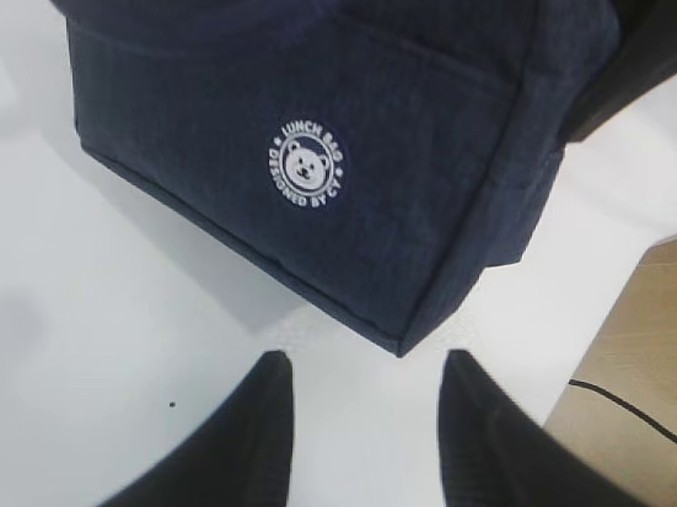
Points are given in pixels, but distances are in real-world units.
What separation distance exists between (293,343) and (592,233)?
0.676ft

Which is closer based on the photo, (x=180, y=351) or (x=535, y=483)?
(x=535, y=483)

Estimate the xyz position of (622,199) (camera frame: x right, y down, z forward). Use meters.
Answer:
(0.189, -0.036, 0.400)

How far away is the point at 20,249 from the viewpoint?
0.323 m

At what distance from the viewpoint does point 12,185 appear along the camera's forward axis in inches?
13.25

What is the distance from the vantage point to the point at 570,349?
351 mm

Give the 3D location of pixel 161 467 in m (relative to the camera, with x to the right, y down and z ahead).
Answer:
(-0.023, 0.027, 0.080)

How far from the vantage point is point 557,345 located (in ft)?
1.148

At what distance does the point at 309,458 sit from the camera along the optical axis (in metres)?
0.304

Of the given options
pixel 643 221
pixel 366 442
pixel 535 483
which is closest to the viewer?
pixel 535 483

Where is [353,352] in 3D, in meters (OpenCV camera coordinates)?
(0.008, 0.054, 0.329)

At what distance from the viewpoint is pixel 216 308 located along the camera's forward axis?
32.7 cm

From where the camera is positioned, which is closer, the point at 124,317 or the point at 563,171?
the point at 124,317

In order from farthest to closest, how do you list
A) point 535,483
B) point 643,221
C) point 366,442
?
point 643,221, point 366,442, point 535,483

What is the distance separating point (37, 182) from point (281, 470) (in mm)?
292

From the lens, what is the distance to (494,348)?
0.343m

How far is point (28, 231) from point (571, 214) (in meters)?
0.321

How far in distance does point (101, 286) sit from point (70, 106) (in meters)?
0.116

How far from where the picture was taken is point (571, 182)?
398 millimetres

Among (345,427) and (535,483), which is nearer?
(535,483)

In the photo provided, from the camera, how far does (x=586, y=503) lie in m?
0.070

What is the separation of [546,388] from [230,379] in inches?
6.83

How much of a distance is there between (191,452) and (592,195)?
372 millimetres
